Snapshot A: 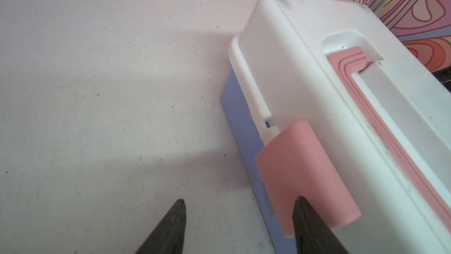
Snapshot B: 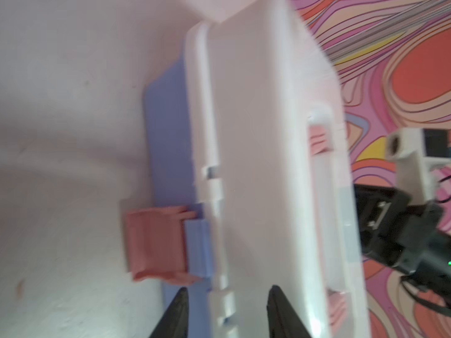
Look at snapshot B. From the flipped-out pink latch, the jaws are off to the right as seen in the photo.
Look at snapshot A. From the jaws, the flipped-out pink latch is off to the right as seen in the photo.
